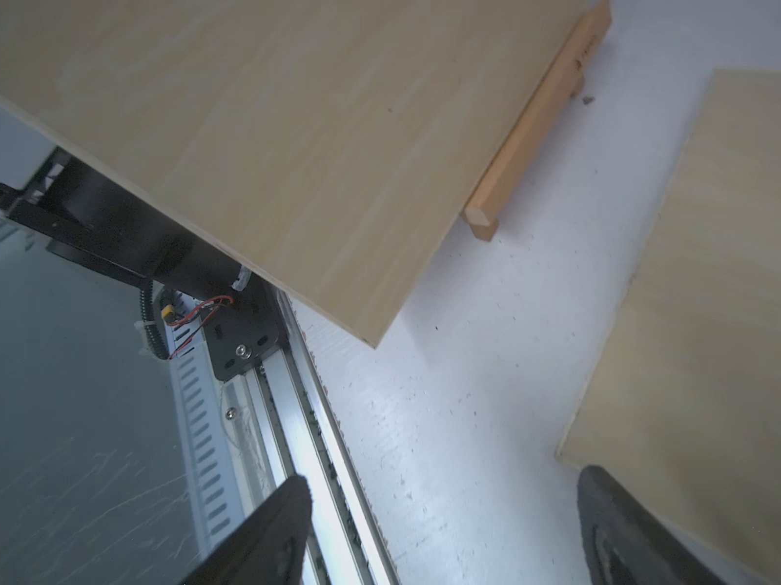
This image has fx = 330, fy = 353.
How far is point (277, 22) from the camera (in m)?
0.143
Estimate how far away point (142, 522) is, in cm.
27.0
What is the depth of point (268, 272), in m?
0.159
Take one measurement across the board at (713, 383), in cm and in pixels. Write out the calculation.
Physical span ≈ 32.6 cm
Edge pixels: (713, 77), (713, 548)
Apparent span = 548 - 77 = 471 px
